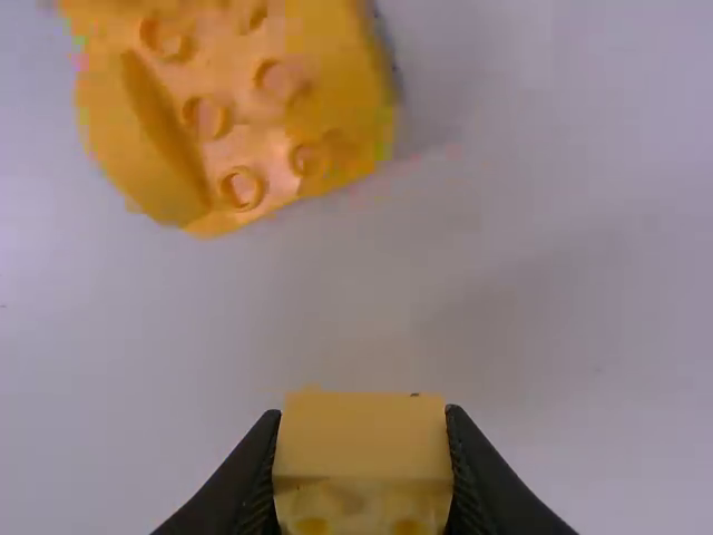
Input: how much deeper in the frame is the spot at pixel (679, 133) than the spot at pixel (277, 153)
Use m.
Output: 0.021 m
Input: Which is at less depth: the spot at pixel (146, 138) or the spot at pixel (486, 96)?
A: the spot at pixel (486, 96) B: the spot at pixel (146, 138)
Output: B: the spot at pixel (146, 138)
Input: How far does the camera sit from the spot at pixel (158, 129)?
A: 0.082 m B: 0.162 m C: 0.115 m D: 0.228 m
Output: A: 0.082 m
Input: Is the spot at pixel (461, 396) in front of the yellow block at (361, 440), as seen from the camera?
A: No B: Yes
Output: A: No
Input: Can you tell how far the spot at pixel (543, 48) is from the camera?
A: 1.064 m B: 0.488 m C: 0.103 m D: 0.224 m
Output: C: 0.103 m
